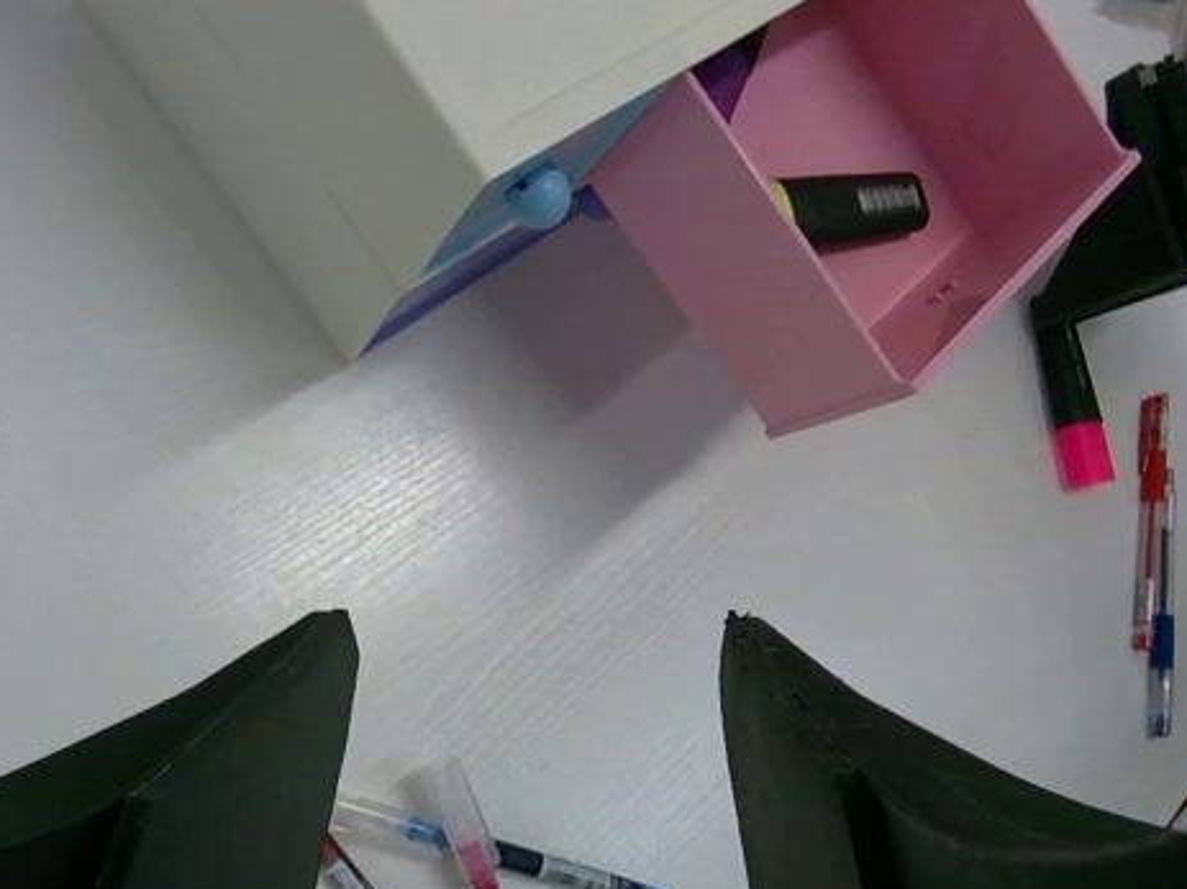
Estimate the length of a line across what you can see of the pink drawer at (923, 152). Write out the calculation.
True span: about 16.4 cm
Endpoints: (683, 309), (1061, 62)
Span in pixels = sqrt((1061 - 683)^2 + (309 - 62)^2) = 452 px
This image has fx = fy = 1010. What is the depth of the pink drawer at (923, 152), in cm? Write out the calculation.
Distance = focal length * true span / span in pixels = 1010 * 16.4 / 452 = 36.6 cm
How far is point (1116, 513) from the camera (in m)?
0.547
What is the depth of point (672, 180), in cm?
31.3
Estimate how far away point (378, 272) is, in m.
0.316
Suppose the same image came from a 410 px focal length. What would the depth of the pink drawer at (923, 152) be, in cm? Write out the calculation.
Distance = focal length * true span / span in pixels = 410 * 16.4 / 452 = 14.9 cm
